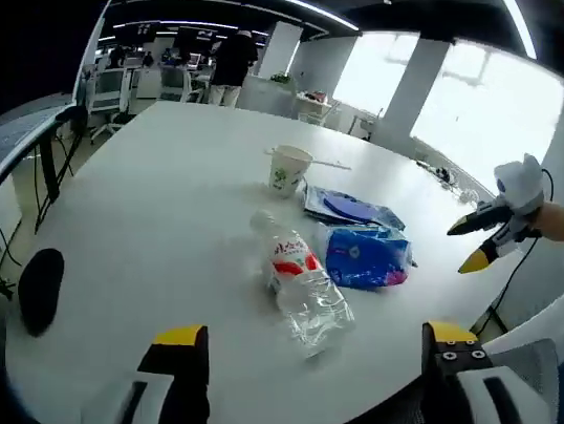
Question: Suppose a radar at the camera lens pinged once. Would the echo off the bottle near (316, 310) arrive after the echo off the cup?
Answer: no

Question: If a depth map placed the cup at the distance where the bottle near (316, 310) really is, would the mapped distance for the cup be too low or too high?
Answer: too low

Question: Suppose the gripper picks items starting from the bottom of the frame and working up. Which of the cup or the bottle near (316, 310) does it pick first?
Answer: the bottle

